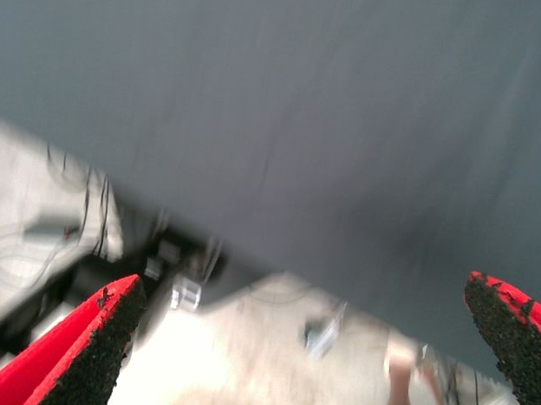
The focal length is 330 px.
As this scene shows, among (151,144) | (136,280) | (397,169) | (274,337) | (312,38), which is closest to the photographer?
(136,280)

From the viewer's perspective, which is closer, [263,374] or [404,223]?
[404,223]

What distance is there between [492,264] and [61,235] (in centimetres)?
141.9

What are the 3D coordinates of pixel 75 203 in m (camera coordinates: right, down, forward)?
(-0.752, 0.005, 1.294)

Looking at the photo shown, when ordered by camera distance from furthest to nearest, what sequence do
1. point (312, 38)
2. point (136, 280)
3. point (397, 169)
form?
point (397, 169) → point (312, 38) → point (136, 280)

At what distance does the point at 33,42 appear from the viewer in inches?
11.18

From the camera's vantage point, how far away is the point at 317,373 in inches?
52.61

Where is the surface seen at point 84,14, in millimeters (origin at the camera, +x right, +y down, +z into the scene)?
(-155, -158, 277)

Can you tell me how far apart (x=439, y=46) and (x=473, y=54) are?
0.085ft

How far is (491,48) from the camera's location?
0.771 ft

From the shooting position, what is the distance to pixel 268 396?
138.9cm

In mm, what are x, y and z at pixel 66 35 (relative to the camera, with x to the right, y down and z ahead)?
(-173, -142, 281)

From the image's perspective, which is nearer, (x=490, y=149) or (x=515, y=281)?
(x=490, y=149)

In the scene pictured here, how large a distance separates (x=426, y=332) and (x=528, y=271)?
10.6 centimetres

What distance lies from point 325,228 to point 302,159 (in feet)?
0.219

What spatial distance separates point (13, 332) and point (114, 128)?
383 millimetres

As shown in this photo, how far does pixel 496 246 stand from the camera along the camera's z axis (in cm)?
28.3

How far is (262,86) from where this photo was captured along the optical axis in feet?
0.896

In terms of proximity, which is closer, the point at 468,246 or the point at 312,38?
the point at 312,38

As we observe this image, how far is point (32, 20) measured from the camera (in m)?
0.280

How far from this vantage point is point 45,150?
31.3 centimetres

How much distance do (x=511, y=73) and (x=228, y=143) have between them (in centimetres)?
22.7

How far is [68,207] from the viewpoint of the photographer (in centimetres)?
130.2
